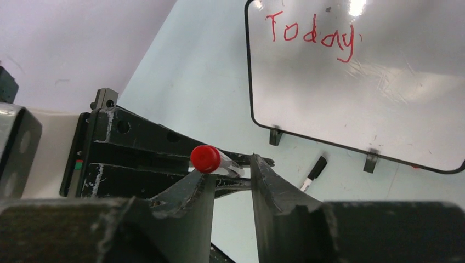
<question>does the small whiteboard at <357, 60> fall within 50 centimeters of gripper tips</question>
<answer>yes</answer>
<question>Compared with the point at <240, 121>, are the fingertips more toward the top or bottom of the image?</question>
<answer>bottom</answer>
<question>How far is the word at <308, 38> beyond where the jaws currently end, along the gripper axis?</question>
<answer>20.7 centimeters</answer>
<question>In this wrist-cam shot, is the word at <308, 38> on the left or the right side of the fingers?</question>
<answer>right</answer>
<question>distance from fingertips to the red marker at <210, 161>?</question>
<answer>5.2 centimeters</answer>
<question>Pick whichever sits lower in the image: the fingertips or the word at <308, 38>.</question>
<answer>the fingertips</answer>
